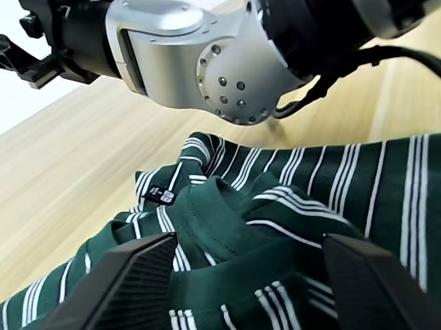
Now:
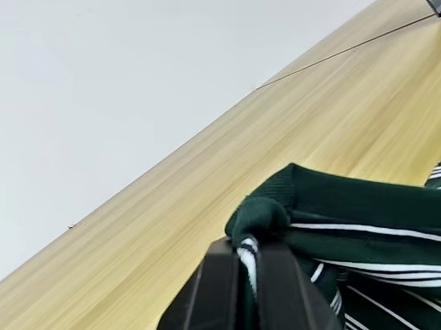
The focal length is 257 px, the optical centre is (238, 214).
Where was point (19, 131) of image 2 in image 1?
out of view
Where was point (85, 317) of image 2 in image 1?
out of view
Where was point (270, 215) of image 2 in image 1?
moved
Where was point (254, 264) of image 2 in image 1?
moved
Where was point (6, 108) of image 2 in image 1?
out of view
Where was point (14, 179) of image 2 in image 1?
out of view
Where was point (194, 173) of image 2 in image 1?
[21, 155]
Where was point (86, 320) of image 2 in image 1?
out of view
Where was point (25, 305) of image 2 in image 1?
out of view
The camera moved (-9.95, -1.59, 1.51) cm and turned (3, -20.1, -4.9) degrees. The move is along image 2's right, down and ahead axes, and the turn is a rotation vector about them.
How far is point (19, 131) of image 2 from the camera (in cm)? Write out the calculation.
In image 1: out of view, so can't triangulate
Depth ≈ 62.2 cm
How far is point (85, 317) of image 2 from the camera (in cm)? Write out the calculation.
In image 1: out of view, so can't triangulate
Depth ≈ 31.0 cm
